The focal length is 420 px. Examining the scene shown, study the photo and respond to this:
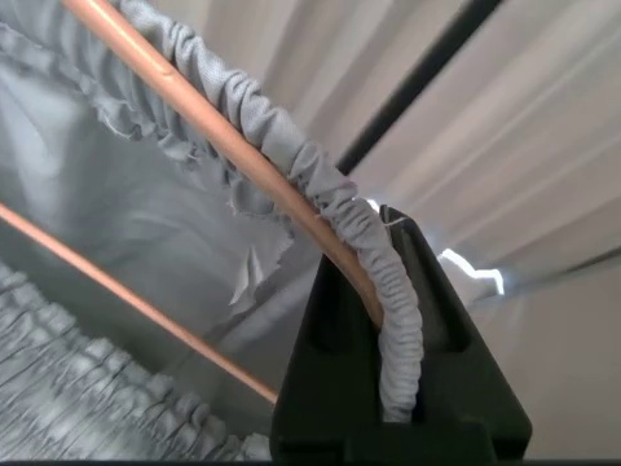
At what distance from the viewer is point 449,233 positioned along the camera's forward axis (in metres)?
1.448

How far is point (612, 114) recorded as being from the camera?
0.944m

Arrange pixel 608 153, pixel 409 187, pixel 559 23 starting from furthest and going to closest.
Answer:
pixel 409 187
pixel 608 153
pixel 559 23

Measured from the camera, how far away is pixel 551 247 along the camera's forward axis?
1.367 meters

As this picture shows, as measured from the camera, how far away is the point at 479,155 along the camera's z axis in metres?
1.142

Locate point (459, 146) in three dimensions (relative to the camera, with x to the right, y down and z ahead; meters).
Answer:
(0.417, -0.240, 1.143)

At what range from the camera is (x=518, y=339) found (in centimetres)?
129.5

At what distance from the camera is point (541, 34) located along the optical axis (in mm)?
860

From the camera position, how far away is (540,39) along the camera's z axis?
0.868 m

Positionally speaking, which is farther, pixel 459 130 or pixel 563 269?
pixel 563 269

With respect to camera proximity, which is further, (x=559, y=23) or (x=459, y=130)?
(x=459, y=130)

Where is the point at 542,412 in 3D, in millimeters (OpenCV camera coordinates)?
(649, 501, 1118)

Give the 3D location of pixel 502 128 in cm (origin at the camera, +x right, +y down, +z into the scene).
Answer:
(49.9, -27.1, 105.5)

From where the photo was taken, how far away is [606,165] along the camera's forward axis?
1057 millimetres

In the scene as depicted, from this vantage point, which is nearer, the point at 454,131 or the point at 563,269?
the point at 454,131

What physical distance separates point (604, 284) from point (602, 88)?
0.556 meters

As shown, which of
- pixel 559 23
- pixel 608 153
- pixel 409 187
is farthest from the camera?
pixel 409 187

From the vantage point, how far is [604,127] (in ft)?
3.185

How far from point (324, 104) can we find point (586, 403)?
3.444 ft

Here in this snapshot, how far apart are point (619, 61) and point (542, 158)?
0.982ft

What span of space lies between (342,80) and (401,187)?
42.1 cm

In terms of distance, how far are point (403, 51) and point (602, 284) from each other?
862 mm

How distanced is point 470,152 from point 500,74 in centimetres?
24.2
